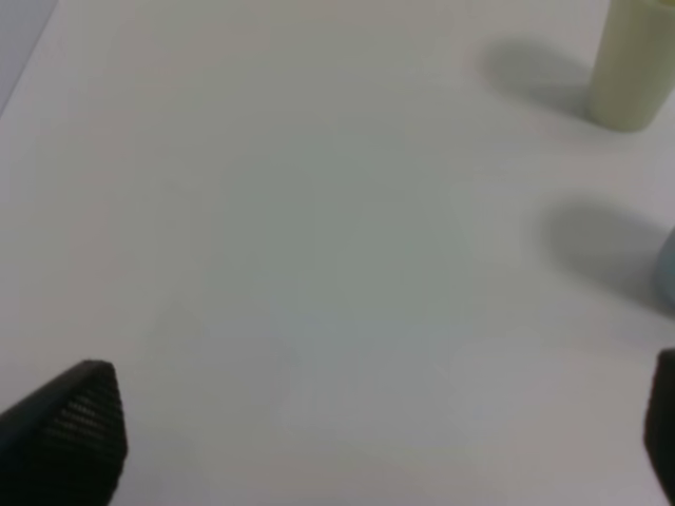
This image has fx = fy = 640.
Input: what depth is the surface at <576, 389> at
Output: 33.1 cm
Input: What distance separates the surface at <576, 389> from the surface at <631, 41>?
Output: 20.1 cm
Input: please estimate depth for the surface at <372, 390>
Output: 33.2 cm
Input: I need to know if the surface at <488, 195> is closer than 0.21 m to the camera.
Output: No
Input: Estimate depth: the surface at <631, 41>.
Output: 37.2 cm
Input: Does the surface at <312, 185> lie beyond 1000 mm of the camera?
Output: No
